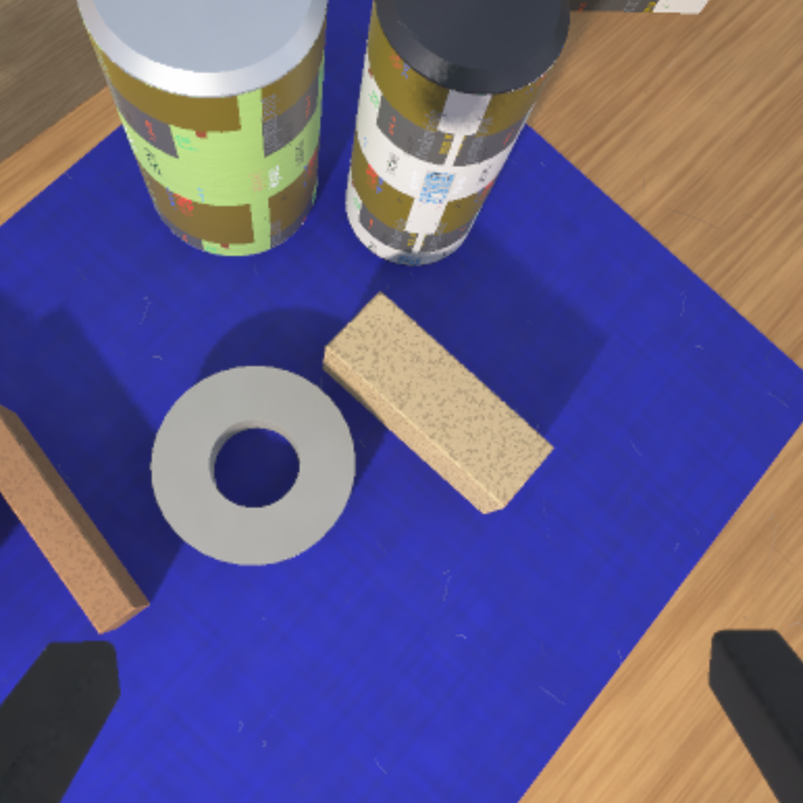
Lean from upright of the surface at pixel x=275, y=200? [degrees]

0

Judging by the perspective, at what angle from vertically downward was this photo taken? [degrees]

14

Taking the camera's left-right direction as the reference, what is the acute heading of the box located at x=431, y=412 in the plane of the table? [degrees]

42

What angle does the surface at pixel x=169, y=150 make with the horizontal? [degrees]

90

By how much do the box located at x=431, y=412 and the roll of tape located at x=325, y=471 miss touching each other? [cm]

1.0

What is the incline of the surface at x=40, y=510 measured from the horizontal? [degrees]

0

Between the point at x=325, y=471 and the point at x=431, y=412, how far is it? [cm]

4.4

